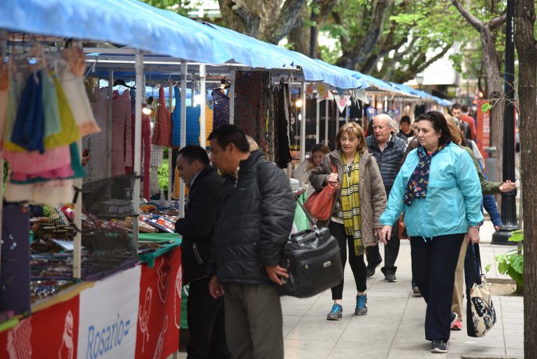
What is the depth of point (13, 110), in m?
6.59
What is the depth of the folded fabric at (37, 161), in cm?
658.9
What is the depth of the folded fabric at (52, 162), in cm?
680.0
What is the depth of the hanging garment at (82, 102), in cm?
700.2
